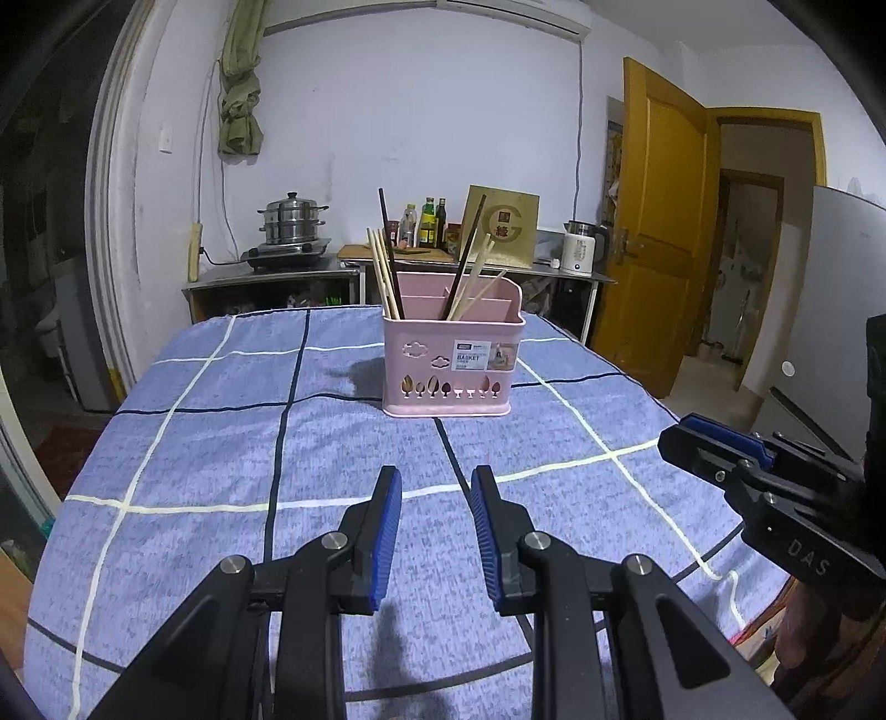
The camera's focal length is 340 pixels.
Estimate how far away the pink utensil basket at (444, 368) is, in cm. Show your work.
Real size ≈ 13.8 cm
Opposite edges: (384, 344), (518, 346)
Apparent size = sqrt((518 - 384)^2 + (346 - 344)^2) = 134 px
Distance from the camera = focal length * real size / apparent size = 340 * 13.8 / 134 = 35.0 cm
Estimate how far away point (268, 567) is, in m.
0.068
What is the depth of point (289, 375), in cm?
42.5
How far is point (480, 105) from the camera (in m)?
1.269
